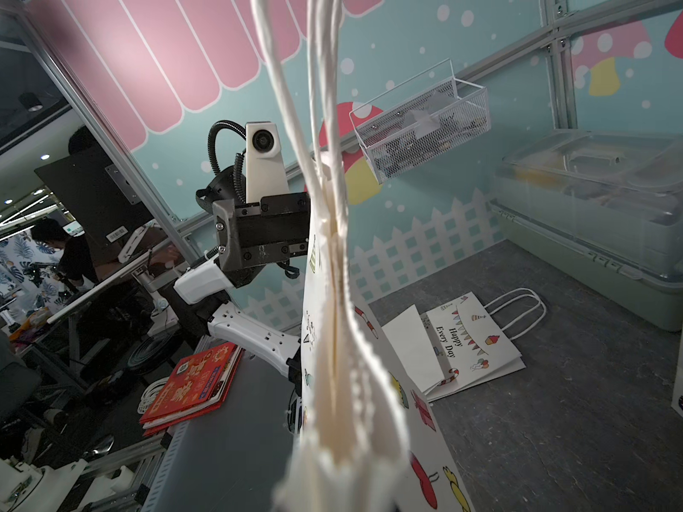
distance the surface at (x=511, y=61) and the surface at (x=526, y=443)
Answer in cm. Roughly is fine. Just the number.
73
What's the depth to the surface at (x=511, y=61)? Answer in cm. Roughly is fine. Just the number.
66
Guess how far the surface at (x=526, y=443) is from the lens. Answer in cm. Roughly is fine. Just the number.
43
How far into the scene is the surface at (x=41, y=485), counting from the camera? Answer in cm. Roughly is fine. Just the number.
72
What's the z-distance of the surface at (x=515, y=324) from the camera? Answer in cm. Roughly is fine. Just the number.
59
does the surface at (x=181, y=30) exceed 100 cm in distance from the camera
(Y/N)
N
